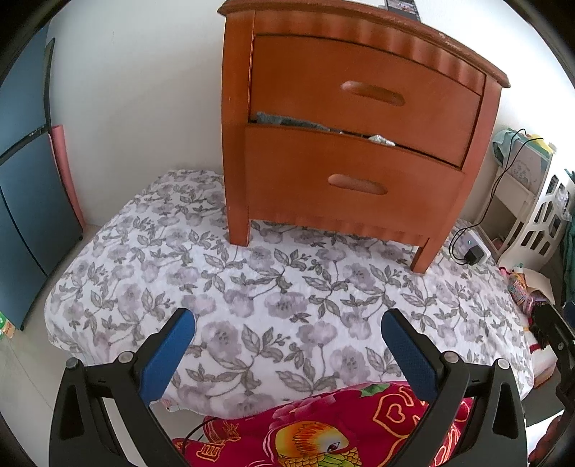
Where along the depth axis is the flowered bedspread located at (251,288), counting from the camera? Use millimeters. It's 391 millimeters away.
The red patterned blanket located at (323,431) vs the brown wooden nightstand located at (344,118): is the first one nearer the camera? Yep.
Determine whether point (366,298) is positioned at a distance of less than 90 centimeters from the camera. Yep.
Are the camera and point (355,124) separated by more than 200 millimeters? Yep.
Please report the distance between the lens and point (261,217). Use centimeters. Maybe 41.4 centimeters.
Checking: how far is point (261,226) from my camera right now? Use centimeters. Its depth is about 51.7 centimeters.
